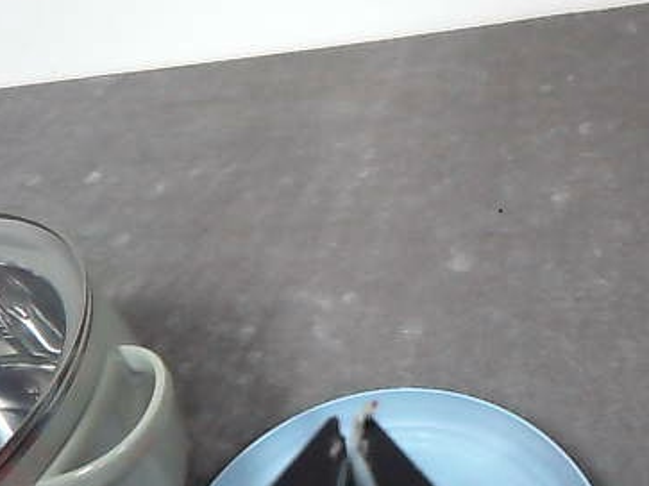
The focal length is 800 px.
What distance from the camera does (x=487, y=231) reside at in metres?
0.534

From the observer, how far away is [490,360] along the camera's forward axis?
0.447m

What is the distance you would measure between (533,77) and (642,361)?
1.055ft

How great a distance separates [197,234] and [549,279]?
270 millimetres

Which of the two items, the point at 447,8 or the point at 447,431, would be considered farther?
the point at 447,8

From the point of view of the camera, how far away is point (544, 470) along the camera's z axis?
0.368 metres

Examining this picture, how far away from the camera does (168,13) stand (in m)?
0.844

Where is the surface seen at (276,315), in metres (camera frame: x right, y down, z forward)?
(-0.031, 0.047, 0.522)

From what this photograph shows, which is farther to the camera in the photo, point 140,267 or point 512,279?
point 140,267

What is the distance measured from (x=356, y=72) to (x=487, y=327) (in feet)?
1.206

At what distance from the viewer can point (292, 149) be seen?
680mm

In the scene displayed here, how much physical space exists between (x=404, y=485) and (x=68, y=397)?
0.245m

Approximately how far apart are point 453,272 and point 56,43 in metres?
0.587

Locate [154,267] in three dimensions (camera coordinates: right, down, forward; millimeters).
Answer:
(-125, 18, 598)

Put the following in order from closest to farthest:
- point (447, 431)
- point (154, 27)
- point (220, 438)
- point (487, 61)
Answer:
point (447, 431) < point (220, 438) < point (487, 61) < point (154, 27)

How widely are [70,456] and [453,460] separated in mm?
185

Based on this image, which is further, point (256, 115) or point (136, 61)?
point (136, 61)

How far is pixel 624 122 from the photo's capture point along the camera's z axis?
589 millimetres

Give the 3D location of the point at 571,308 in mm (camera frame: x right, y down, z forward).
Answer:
(143, 38, 462)

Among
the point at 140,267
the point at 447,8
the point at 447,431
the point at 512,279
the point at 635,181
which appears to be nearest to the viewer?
the point at 447,431

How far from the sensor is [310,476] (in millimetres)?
104

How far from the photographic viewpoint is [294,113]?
0.728 metres

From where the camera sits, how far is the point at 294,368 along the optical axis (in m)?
0.480
